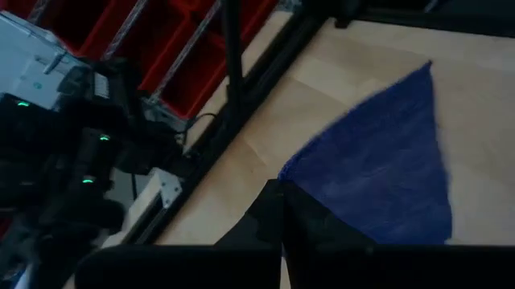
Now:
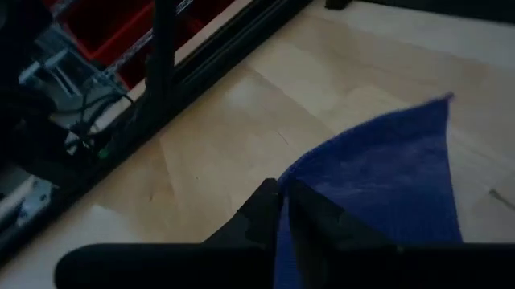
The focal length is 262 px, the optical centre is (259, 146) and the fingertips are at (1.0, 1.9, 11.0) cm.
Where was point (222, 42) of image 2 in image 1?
[268, 63]
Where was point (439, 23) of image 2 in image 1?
[411, 32]
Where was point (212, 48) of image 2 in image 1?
[263, 68]
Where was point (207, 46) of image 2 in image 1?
[258, 66]
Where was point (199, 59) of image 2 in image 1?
[256, 77]
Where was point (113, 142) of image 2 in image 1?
[211, 145]
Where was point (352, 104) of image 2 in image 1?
[363, 91]
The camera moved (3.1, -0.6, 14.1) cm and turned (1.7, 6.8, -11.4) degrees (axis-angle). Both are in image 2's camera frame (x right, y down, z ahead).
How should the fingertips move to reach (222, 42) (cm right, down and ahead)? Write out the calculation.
Match in image 1: (268, 63)
Lens distortion: small
With the camera's turn undone = (268, 63) rotated by (-1.7, -6.8, 11.4) degrees = (252, 72)
Parallax in x = 252 − 222 = 30 px
Pixels from centre = 252 − 259 = -7 px
Depth = (focal length × move right − pixels from centre × move ahead) ÷ parallax = (262 × 3.1 − (-7) × 14.1) ÷ 30 = (812.2 − (-98.7)) ÷ 30 = 910.9 ÷ 30 = 30.4 cm
Right of the camera ≈ -4.3 cm
Down from the camera ≈ -12.3 cm
Offset = (right, down, depth) − fingertips = (-4.3, -12.3, 30.4) − (1.0, 1.9, 11.0) = (-5.3, -14.2, 19.4) cm
Between the fingers? no
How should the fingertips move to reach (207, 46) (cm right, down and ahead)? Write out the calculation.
Match in image 1: (258, 66)
Lens distortion: small
With the camera's turn undone = (258, 66) rotated by (-1.7, -6.8, 11.4) degrees = (242, 72)
Parallax in x = 242 − 207 = 35 px
Pixels from centre = 242 − 259 = -17 px
Depth = (focal length × move right − pixels from centre × move ahead) ÷ parallax = (262 × 3.1 − (-17) × 14.1) ÷ 35 = (812.2 − (-239.7)) ÷ 35 = 1051.9 ÷ 35 = 30.1 cm
Right of the camera ≈ -6.0 cm
Down from the camera ≈ -11.6 cm
Offset = (right, down, depth) − fingertips = (-6.0, -11.6, 30.1) − (1.0, 1.9, 11.0) = (-7.0, -13.5, 19.1) cm
Between the fingers? no
